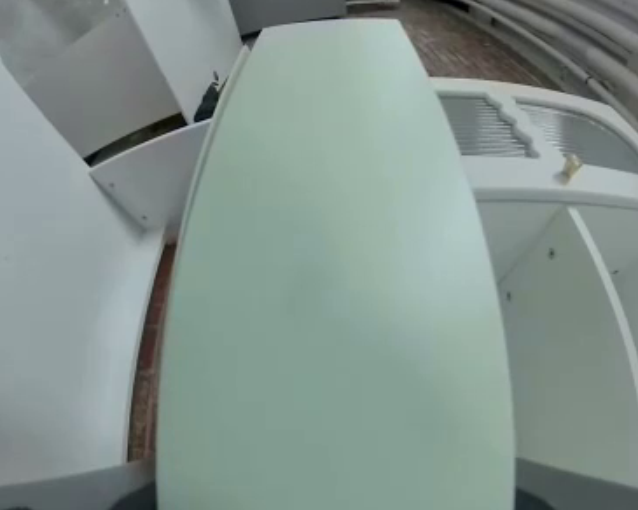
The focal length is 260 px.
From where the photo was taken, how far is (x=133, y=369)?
484 millimetres

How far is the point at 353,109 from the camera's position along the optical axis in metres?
0.080

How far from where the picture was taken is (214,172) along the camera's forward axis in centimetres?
6.9

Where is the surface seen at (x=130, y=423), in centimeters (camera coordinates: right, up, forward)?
(-45.4, -37.0, 46.3)

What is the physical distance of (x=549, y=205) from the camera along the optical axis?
254 millimetres

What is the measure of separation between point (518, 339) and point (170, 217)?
810mm

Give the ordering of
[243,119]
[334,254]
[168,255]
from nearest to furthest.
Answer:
[334,254] < [243,119] < [168,255]

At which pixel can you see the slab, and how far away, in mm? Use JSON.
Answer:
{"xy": [331, 255], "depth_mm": 54}

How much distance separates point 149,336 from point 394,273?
28.94 inches

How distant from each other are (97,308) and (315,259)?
695mm

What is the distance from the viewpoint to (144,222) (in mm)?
669

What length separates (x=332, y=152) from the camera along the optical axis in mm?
69

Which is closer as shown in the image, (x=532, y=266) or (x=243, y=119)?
(x=243, y=119)

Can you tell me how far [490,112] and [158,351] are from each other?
821 mm

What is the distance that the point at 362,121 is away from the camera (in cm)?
7.6

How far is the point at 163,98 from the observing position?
0.896m

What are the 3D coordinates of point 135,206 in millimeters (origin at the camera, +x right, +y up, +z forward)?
(-466, 140, 620)

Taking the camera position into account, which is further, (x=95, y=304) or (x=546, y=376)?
(x=95, y=304)
